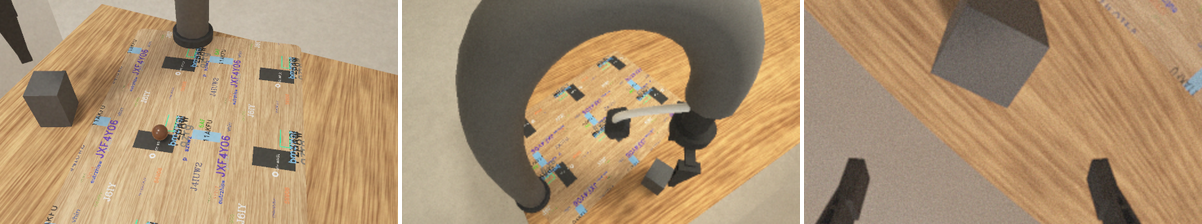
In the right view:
The depth of the block is 8.8 inches.
The planar move that aligns the end effector with the block is 0.3 inches right and 0.7 inches up.
